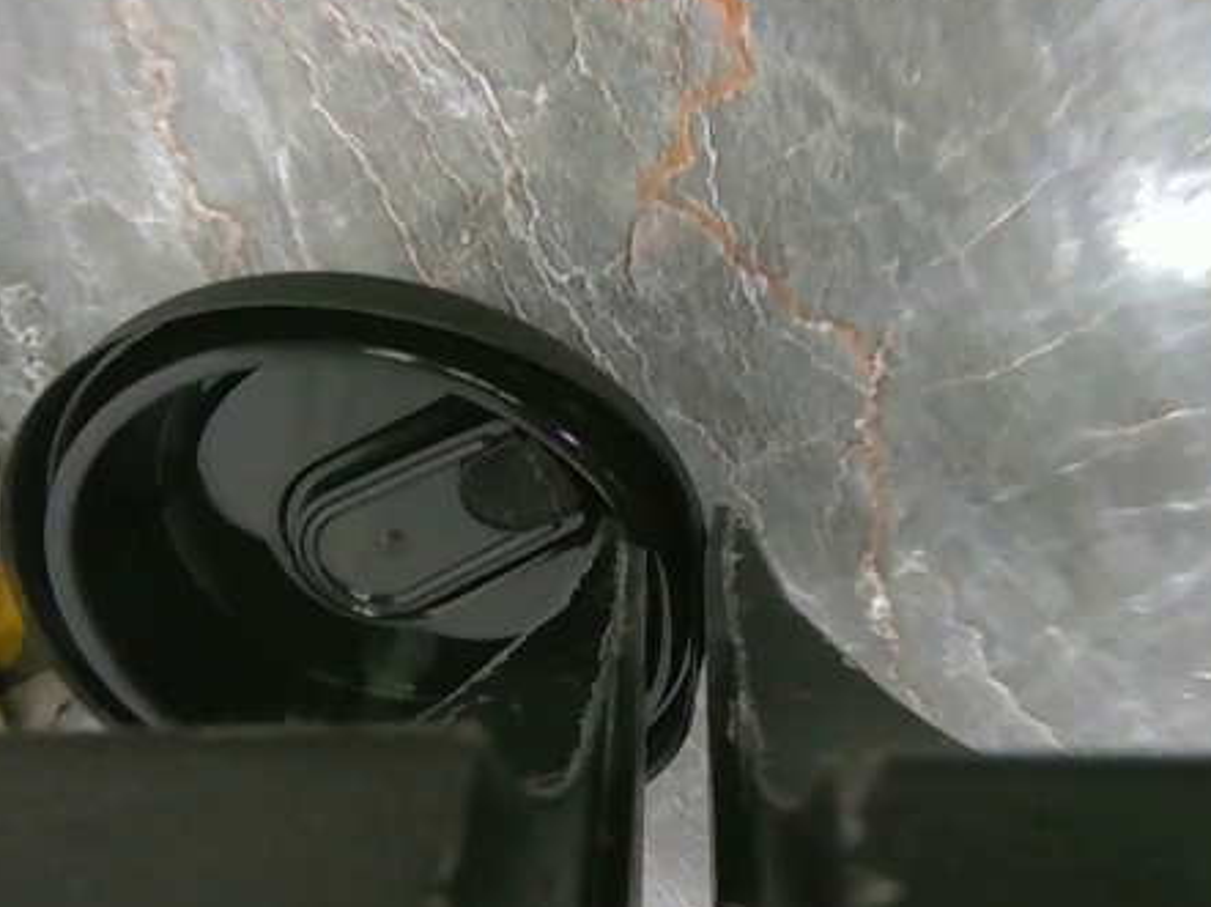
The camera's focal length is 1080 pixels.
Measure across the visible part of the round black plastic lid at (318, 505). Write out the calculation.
True size ≈ 8.2 cm
Opposite edges: (5, 480), (699, 537)
Size in pixels = √((699 − 5)² + (537 − 480)²) = 696 px
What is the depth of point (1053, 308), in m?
0.134
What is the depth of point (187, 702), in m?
0.150
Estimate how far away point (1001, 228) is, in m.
0.132
